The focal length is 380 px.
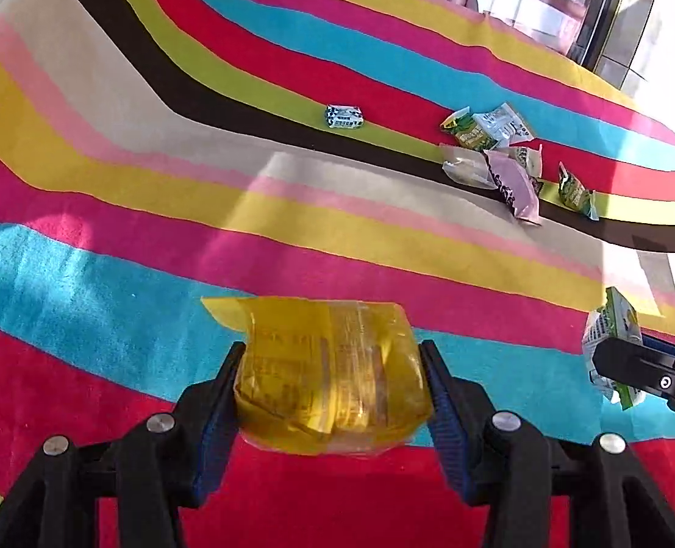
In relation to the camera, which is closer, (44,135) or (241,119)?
(44,135)

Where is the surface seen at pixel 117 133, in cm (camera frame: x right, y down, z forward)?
(-17.3, -10.8, 24.4)

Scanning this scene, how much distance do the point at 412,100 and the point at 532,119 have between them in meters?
0.169

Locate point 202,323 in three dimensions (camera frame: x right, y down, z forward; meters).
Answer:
(-0.061, 0.023, 0.161)

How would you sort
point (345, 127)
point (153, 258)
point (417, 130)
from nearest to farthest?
1. point (153, 258)
2. point (345, 127)
3. point (417, 130)

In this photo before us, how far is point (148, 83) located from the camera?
0.258 m

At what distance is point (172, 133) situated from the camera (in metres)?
0.272

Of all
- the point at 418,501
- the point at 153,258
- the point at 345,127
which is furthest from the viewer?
the point at 345,127

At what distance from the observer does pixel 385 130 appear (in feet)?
1.208

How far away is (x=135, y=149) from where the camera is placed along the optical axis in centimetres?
24.7

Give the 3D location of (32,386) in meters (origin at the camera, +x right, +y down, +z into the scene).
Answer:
(-0.126, 0.048, 0.113)

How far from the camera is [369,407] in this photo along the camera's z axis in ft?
0.299

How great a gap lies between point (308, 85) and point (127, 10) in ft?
0.666

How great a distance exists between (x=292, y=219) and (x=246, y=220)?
29mm

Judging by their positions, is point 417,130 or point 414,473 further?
point 417,130

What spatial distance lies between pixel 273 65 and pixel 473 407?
14.98 inches

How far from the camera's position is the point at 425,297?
0.207 m

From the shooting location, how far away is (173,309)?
0.530ft

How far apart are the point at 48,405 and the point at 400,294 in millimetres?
181

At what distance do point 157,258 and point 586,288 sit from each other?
1.008 ft

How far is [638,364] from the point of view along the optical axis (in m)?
0.120

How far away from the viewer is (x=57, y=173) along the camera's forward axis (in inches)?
8.06

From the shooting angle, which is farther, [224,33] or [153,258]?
[224,33]
